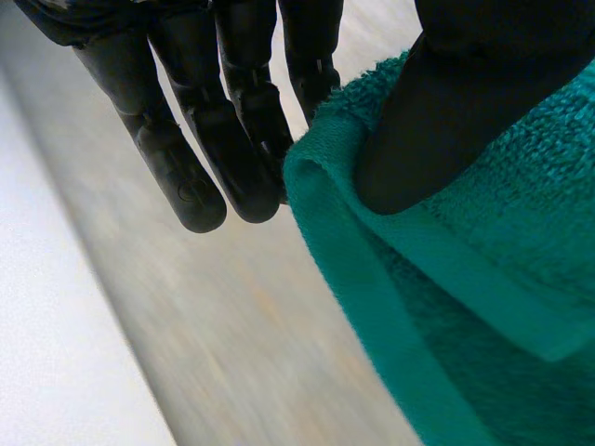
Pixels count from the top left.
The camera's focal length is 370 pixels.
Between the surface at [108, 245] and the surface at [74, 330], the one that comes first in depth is the surface at [74, 330].
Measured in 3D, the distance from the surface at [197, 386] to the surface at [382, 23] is 65.6 centimeters.
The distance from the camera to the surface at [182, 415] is 54.3 centimeters.
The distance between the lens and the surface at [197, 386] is 55.2 centimeters.
